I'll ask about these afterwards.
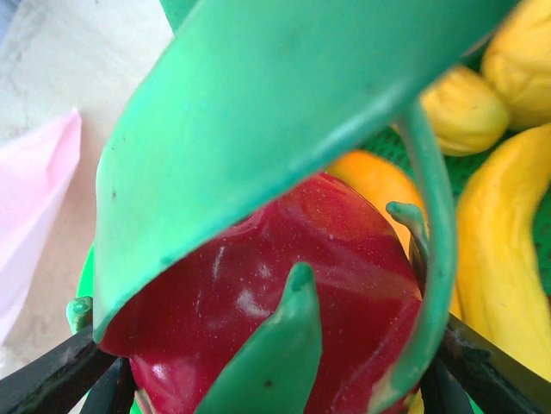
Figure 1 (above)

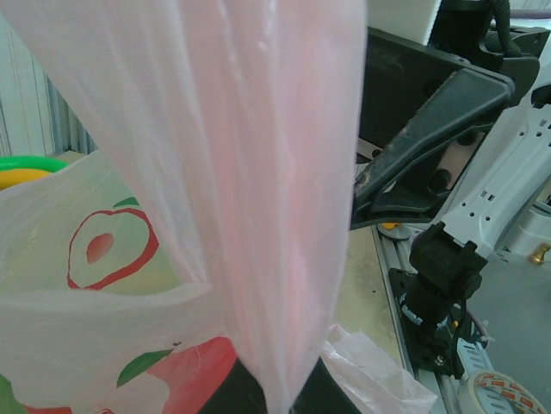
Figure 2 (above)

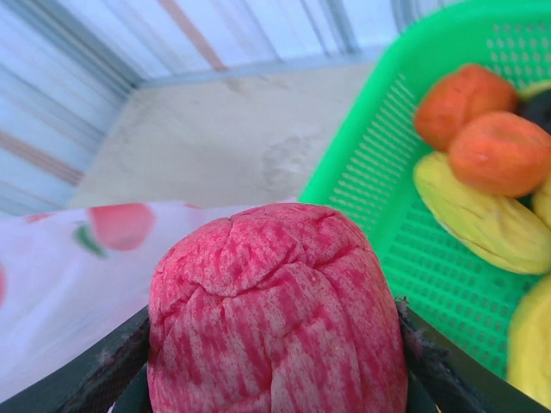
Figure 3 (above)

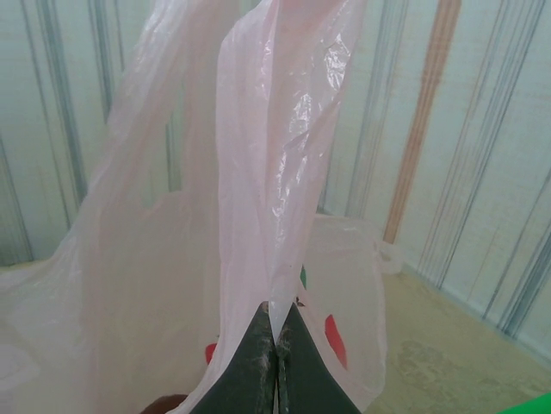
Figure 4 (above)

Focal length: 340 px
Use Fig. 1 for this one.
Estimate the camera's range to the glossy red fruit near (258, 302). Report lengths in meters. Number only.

0.066

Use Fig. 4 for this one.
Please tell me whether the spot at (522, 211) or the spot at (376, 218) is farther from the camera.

spot at (376, 218)

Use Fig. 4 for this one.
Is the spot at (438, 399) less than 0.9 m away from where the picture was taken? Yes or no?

Yes

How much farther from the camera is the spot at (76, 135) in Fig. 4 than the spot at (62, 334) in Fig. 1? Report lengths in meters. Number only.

0.314

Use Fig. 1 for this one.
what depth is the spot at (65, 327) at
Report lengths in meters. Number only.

0.324

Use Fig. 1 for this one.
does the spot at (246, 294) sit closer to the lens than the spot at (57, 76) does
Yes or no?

Yes

